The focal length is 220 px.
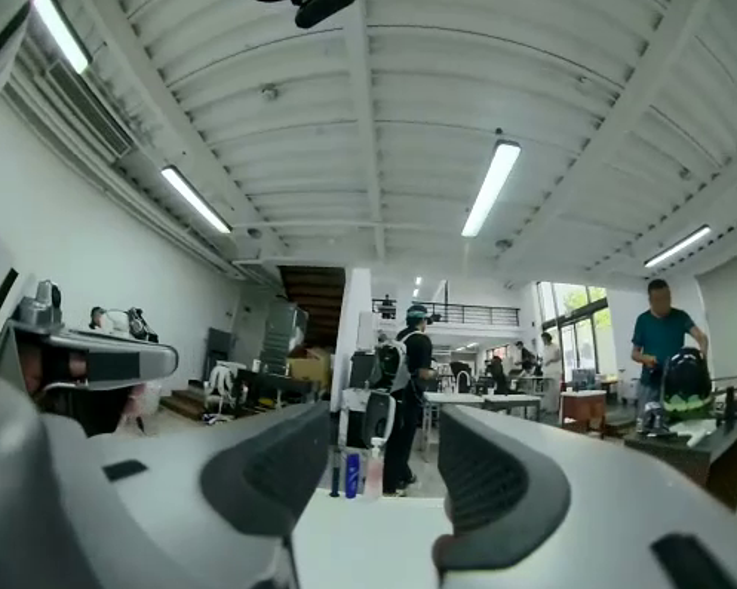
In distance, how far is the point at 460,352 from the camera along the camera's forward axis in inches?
208.35

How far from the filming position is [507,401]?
2430mm

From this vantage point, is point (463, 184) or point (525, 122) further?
point (463, 184)

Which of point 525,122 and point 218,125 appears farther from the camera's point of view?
point 218,125

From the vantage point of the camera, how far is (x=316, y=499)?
2.223 ft

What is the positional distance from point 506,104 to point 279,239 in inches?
133.72

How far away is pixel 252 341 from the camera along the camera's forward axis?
182.81 inches

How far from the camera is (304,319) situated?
156.51 inches

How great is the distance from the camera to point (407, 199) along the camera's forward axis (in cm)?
238.2

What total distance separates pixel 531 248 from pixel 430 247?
1.548 meters

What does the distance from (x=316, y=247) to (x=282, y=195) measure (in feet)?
3.927

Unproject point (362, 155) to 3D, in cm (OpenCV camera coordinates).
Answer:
(-6.9, -128.8, 188.2)

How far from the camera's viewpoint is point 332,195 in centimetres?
245.4

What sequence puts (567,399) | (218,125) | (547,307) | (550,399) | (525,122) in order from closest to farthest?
(525,122)
(218,125)
(567,399)
(550,399)
(547,307)

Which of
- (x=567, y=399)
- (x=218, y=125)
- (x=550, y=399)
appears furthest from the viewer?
(x=550, y=399)

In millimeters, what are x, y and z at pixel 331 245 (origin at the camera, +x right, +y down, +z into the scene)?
(-601, -788, 3553)

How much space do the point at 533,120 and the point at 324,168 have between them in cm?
191.6

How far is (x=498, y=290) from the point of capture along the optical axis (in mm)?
5202

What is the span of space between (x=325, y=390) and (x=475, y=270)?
9.825 feet

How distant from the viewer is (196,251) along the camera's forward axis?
3.375 metres

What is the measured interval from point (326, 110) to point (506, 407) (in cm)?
374.6

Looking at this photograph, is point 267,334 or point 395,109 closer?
point 395,109

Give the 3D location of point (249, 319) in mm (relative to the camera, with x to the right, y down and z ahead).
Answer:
(-2694, 562, 4779)
